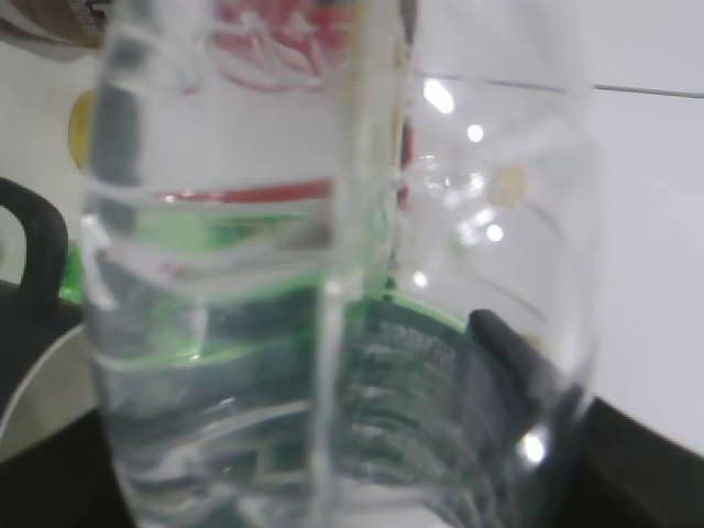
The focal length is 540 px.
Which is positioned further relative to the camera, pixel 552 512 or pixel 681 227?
pixel 681 227

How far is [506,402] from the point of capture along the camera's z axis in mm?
95

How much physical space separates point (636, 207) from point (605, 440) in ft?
1.271

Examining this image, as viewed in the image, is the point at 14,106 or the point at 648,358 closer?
the point at 14,106

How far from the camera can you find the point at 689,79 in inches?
16.23

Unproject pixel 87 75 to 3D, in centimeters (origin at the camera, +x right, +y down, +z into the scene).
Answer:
(-11.8, -7.5, 24.2)

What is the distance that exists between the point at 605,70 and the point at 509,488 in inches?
15.57

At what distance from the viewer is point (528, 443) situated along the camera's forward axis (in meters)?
0.087

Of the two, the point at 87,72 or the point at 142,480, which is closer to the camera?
the point at 142,480

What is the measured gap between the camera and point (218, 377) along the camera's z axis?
0.109 m

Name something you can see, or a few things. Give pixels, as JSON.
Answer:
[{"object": "cestbon", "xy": [331, 275]}]

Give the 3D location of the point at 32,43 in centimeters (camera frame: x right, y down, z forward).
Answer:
(-12.5, -7.8, 21.1)

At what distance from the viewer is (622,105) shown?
1.351 ft

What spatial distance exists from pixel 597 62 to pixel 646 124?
60 mm

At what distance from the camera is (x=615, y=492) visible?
0.060 m

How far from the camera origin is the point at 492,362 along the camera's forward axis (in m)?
0.101

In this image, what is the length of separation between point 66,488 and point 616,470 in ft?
0.210

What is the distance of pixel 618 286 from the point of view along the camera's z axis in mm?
412
